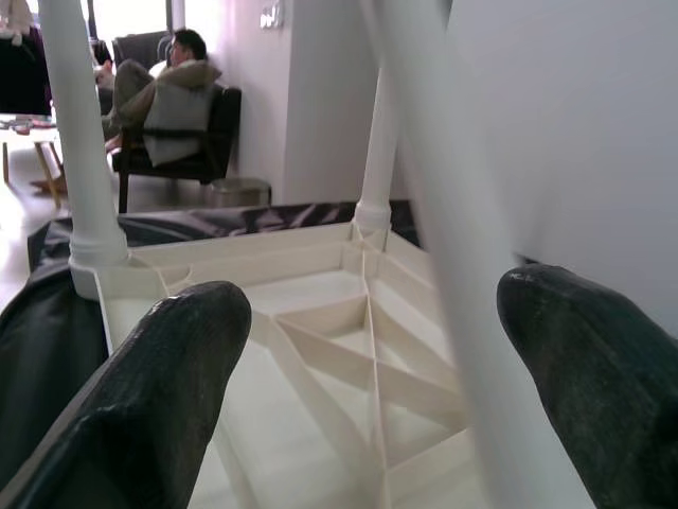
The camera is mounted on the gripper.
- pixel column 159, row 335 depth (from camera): 6.9 cm
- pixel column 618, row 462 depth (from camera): 6.4 cm
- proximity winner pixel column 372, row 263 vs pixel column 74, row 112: Pixel column 74, row 112
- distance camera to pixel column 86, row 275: 40.0 cm
